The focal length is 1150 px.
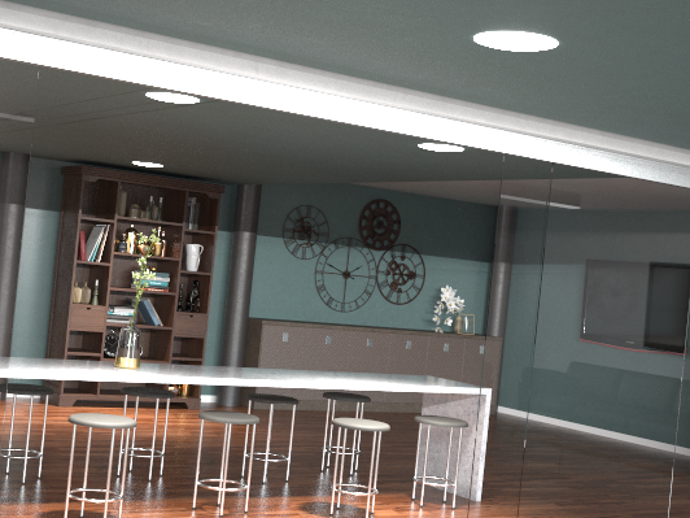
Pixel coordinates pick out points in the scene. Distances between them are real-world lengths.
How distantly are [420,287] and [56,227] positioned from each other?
4020mm

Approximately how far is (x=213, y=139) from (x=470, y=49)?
3506 mm

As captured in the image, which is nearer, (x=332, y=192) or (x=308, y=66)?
(x=308, y=66)

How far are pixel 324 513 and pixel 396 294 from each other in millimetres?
5756

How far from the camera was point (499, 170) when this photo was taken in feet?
23.1

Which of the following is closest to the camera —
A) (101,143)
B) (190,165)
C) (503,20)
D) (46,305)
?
(503,20)

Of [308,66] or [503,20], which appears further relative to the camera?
[308,66]

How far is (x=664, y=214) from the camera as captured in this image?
17.8ft

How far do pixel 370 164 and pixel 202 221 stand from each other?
3228mm

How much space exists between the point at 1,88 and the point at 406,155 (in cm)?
338

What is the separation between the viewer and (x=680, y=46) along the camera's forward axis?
128 inches

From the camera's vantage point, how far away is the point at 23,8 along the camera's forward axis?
3.56m

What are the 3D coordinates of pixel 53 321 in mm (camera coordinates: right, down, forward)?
(-2461, 526, 9654)

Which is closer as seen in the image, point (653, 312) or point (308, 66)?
point (308, 66)

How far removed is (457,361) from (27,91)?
8.62 meters

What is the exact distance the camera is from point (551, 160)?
16.3 ft

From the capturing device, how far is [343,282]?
11.5m

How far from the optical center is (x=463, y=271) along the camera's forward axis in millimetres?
12395

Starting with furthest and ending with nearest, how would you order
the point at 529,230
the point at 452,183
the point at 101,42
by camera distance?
1. the point at 452,183
2. the point at 529,230
3. the point at 101,42

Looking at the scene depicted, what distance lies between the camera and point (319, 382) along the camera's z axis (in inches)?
252

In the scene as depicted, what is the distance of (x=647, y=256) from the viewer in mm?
5371

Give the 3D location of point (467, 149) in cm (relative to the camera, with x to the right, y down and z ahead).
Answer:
(65, -58, 615)

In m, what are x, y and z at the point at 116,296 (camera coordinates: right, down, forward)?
(-2.01, 0.33, 10.06)
